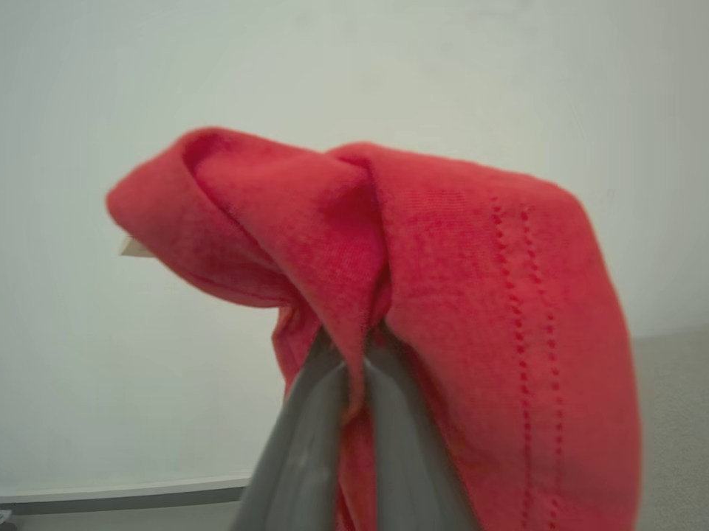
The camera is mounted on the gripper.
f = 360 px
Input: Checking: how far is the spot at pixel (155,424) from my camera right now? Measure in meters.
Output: 0.758m
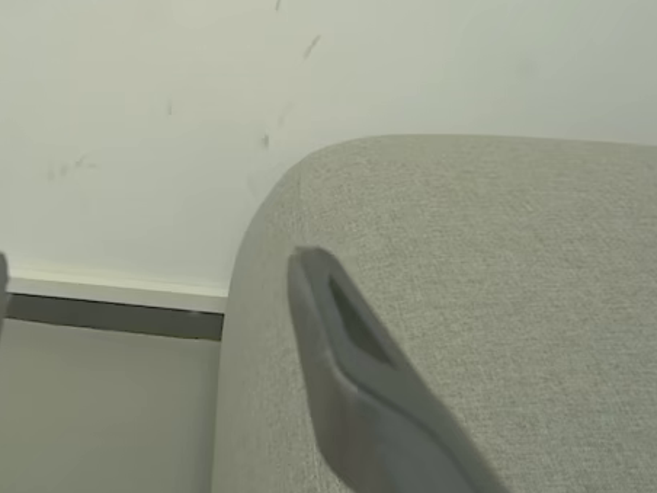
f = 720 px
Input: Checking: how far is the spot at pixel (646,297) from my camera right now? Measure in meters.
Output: 0.355m
